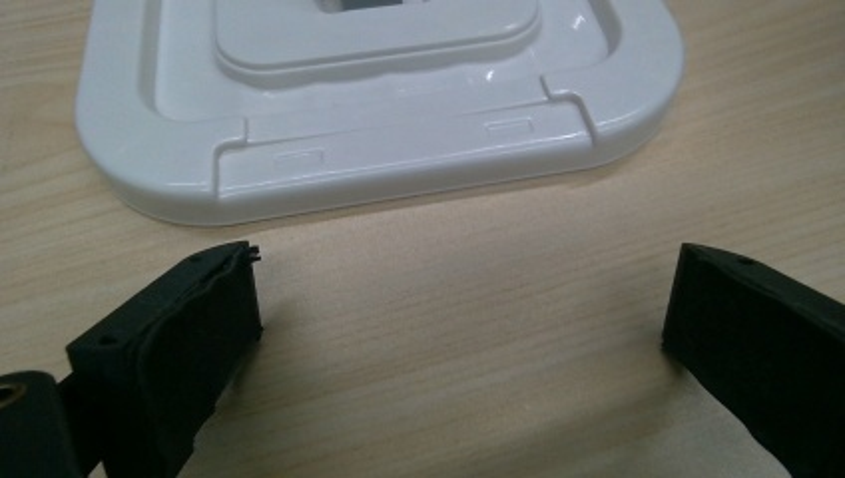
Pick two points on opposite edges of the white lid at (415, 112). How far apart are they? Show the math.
Physical size ≈ 15.6 cm
Opposite edges: (78, 112), (664, 112)
Size in pixels = 664 − 78 = 586 px
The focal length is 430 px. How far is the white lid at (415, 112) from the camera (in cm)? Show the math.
Depth = focal length × physical size / size in pixels = 430 × 15.6 / 586 = 11.4 cm
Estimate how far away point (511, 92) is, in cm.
11.7
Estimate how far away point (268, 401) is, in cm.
9.4
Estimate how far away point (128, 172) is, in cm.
10.6
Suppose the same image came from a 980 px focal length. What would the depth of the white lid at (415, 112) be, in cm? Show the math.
Depth = focal length × physical size / size in pixels = 980 × 15.6 / 586 = 26.1 cm
